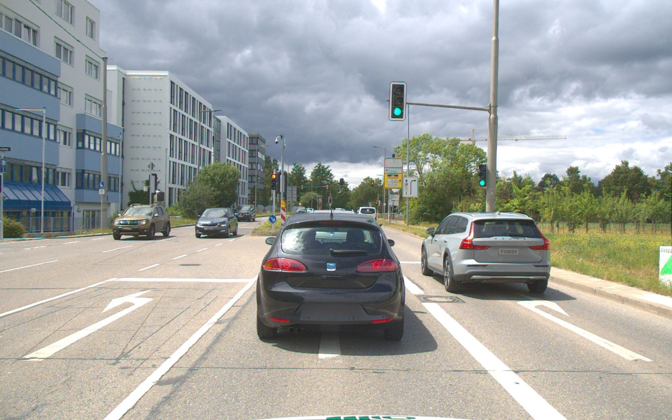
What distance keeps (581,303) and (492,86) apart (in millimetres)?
14287

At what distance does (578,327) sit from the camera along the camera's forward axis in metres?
7.48

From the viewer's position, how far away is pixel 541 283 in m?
10.5

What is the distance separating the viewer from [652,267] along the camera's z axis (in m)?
10.7

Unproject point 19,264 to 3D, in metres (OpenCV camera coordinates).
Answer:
(-8.81, 1.52, 15.47)

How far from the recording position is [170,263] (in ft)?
50.5

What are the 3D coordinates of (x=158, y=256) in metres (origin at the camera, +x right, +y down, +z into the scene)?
(-5.77, 1.48, 17.77)

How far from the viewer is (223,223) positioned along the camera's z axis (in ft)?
94.4

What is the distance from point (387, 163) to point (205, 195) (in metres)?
22.9

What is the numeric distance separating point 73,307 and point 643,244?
112ft

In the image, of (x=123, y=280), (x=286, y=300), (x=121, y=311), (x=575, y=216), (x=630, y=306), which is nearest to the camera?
(x=286, y=300)

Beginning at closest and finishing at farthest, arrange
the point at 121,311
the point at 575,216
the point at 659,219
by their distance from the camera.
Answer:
the point at 121,311 → the point at 575,216 → the point at 659,219

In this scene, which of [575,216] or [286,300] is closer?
[286,300]

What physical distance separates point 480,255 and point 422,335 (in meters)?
3.33

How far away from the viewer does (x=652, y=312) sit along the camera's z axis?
28.4ft

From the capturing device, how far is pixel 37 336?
6.67 meters

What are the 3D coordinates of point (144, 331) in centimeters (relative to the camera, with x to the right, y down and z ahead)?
(-242, 146, 695)

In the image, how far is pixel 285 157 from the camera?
39.0 metres

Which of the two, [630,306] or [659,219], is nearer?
[630,306]

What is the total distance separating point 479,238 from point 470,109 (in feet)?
43.0

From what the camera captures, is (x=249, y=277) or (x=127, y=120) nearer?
(x=249, y=277)

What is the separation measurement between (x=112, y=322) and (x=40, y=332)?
35.9 inches

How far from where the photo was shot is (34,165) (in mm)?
45446
